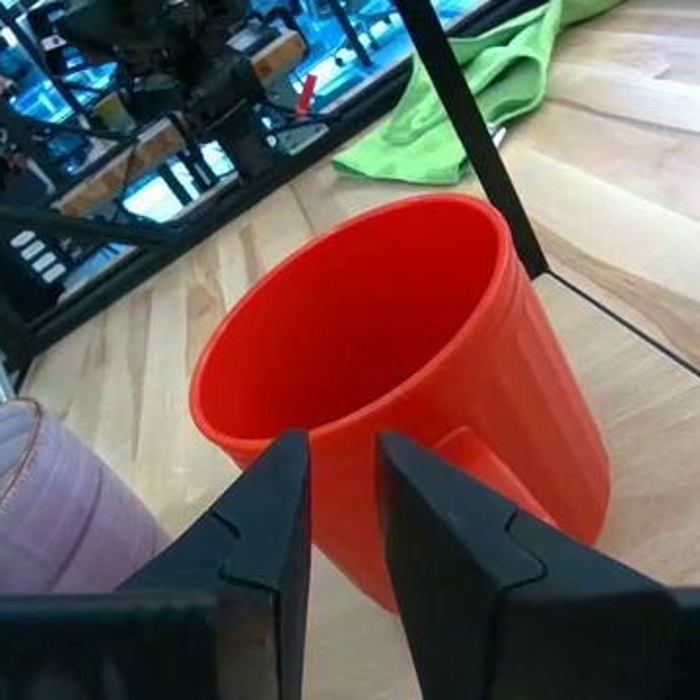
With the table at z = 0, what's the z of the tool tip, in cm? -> about 9.4 cm
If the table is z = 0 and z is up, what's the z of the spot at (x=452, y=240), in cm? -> about 8.2 cm
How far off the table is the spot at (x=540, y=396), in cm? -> about 6.3 cm
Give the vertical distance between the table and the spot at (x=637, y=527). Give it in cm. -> about 0.0 cm
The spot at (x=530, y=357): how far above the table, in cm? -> about 7.2 cm
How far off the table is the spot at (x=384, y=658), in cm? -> about 0.0 cm
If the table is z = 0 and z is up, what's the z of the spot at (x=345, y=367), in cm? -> about 5.8 cm
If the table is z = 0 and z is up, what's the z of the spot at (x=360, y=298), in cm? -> about 7.4 cm
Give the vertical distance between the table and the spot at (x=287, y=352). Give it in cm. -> about 7.5 cm
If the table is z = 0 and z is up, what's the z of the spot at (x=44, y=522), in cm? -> about 9.3 cm
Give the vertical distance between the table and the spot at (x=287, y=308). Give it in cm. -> about 8.5 cm
